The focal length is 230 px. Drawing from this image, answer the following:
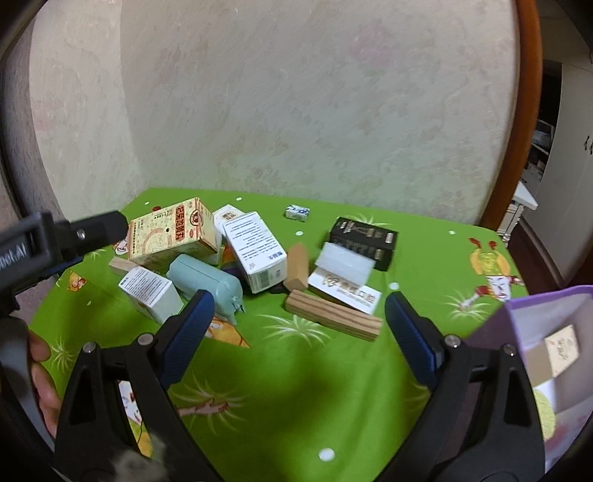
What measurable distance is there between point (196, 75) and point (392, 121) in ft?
1.096

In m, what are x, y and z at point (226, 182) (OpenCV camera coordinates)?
(-0.145, -0.099, 0.428)

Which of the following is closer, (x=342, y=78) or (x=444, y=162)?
(x=342, y=78)

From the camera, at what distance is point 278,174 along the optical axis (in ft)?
1.303

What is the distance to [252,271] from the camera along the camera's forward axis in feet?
0.624

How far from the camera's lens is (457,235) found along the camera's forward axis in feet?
1.077

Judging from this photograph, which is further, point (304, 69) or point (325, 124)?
point (325, 124)

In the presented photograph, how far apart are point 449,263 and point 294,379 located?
10.24 inches

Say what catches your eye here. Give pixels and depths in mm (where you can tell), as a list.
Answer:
- small cream box (563, 349)
- purple cardboard container (519, 319)
- striped wooden block (334, 315): 209 mm
- white flat packet (345, 286): 239 mm

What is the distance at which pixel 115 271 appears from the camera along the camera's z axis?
252mm

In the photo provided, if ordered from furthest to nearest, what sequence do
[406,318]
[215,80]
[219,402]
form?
[215,80], [219,402], [406,318]

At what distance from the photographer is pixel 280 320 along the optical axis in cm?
22.4

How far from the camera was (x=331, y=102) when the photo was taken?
0.302 metres

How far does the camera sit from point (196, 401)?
0.149m

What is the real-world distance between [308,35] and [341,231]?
28.7cm

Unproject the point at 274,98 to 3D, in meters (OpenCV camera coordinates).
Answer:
(-0.040, -0.209, 0.313)

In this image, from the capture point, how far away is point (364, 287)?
0.235 metres

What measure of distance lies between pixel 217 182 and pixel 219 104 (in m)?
0.159
